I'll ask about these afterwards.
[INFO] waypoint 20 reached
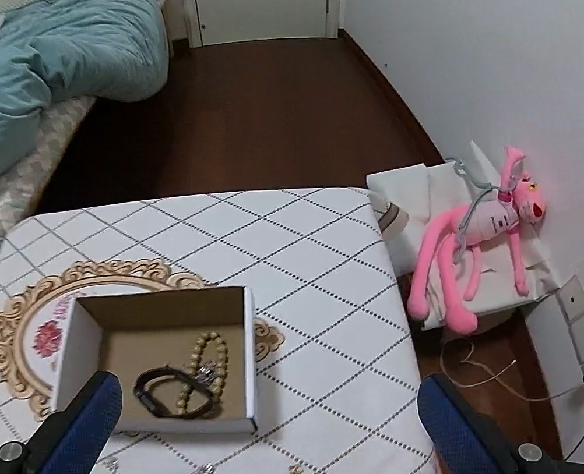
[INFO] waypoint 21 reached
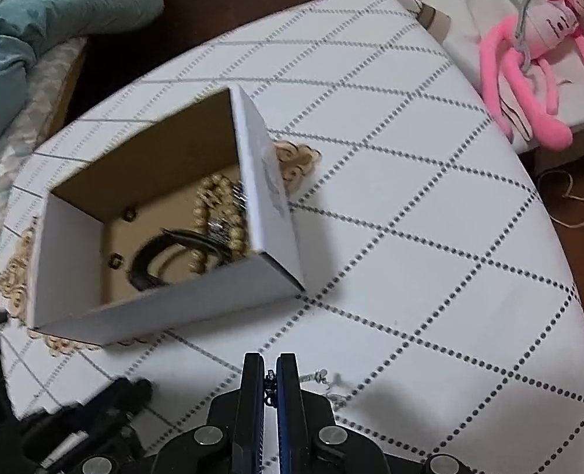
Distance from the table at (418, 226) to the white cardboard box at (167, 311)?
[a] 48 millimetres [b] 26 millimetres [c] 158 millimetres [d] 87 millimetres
c
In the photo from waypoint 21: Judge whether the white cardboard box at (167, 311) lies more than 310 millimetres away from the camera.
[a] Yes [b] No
b
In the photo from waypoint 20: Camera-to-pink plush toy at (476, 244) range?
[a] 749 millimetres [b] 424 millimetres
a
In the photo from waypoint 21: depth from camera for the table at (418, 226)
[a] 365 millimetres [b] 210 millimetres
b
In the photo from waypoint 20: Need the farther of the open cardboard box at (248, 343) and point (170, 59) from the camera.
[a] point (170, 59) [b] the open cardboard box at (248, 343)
a
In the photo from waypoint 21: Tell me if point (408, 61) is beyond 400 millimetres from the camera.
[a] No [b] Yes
a
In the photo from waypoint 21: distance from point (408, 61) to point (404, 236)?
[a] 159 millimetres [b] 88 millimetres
a
